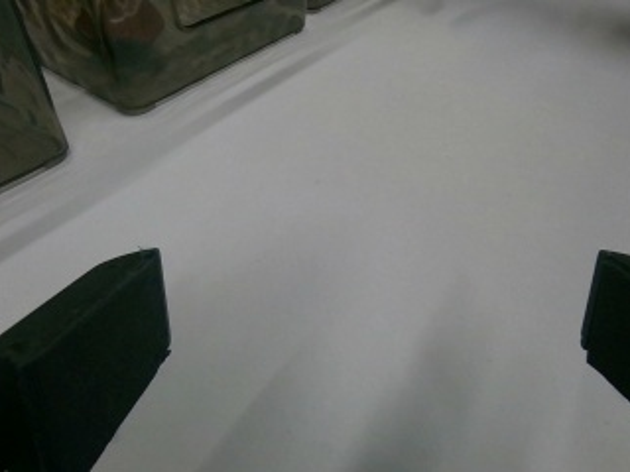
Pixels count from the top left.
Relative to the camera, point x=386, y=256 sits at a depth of 17.3 cm.
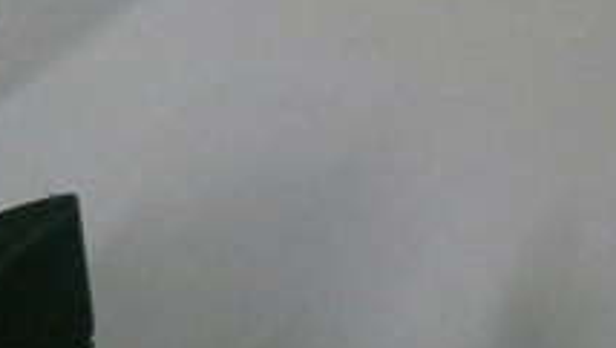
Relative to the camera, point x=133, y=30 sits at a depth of 19.3 cm.
